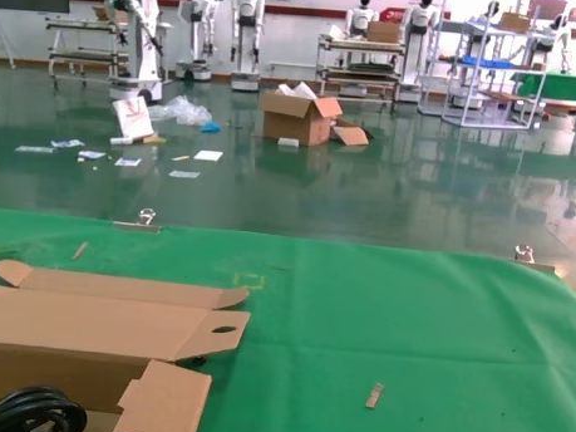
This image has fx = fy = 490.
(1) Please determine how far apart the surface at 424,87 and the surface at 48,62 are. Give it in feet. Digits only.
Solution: 14.3
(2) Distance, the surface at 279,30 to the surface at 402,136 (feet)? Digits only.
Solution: 7.1
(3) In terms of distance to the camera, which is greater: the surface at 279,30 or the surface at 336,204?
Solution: surface at 279,30
